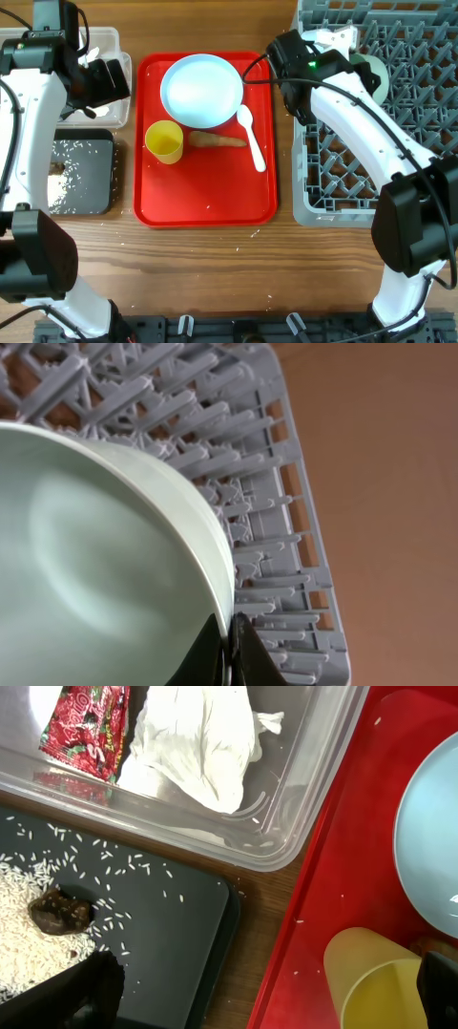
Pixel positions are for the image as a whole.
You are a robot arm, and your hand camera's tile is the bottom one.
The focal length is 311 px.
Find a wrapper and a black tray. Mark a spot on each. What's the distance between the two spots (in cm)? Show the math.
Wrapper: pixel (85, 724), depth ≈ 21.9 cm
Black tray: pixel (164, 943), depth ≈ 26.1 cm
Difference across the image ≈ 17.3 cm
Depth difference = 26.1 - 21.9 = 4.2 cm
Distance = √(difference across the image² + depth difference²) = √(17.3² + 4.2²) = 17.8 cm
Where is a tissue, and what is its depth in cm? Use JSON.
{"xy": [198, 743], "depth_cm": 22.0}
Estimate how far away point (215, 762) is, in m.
0.23
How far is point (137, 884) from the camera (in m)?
0.25
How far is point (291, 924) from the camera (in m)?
0.27
